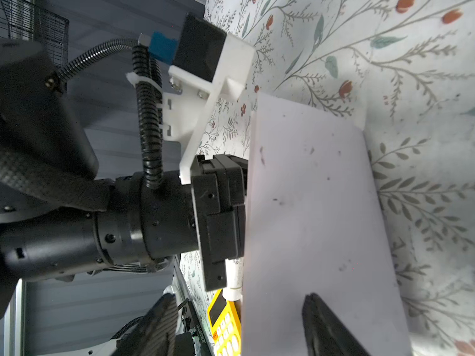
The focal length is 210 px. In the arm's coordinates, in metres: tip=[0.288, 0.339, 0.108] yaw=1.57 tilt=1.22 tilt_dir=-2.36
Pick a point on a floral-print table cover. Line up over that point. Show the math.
Floral-print table cover: at (436, 72)
Where the gripper would land: (369, 284)
Gap right in the picture ≈ 0.058 m
Gap up in the picture ≈ 0.107 m
Picture right, in the arm's axes = (cos(yaw), sin(yaw)) = (cos(1.57), sin(1.57)) = (0.001, 1.000)
Picture up, in the arm's axes = (-sin(yaw), cos(yaw)) = (-1.000, 0.001)
Move = gap right × picture right + gap up × picture up = 0.058 × (0.001, 1.000) + 0.107 × (-1.000, 0.001) = (-0.107, 0.058) m
New position = tip + move = (0.288, 0.339) + (-0.107, 0.058) = (0.181, 0.397) m
Distance to move = √((-0.107)² + 0.058²) = 0.122 m
Already lined up (within 0.02 m)? 0.122 ≥ 0.02, so no
